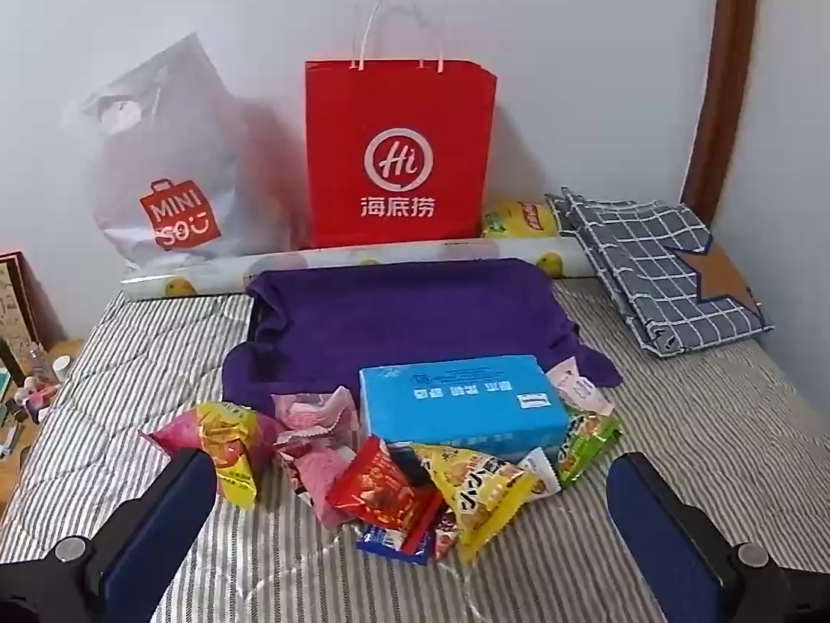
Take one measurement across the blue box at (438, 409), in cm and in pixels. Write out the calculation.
Real size ≈ 15.8 cm
Edge pixels: (362, 413), (562, 405)
Size in the image = sqrt((562 - 362)^2 + (413 - 405)^2) = 200 px
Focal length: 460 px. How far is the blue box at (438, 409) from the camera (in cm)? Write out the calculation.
Distance from the camera = focal length * real size / size in the image = 460 * 15.8 / 200 = 36.3 cm
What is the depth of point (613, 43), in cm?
58.3
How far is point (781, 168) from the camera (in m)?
0.537
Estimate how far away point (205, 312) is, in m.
0.532
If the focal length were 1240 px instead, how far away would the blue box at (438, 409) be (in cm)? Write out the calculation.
Distance from the camera = focal length * real size / size in the image = 1240 * 15.8 / 200 = 98.0 cm
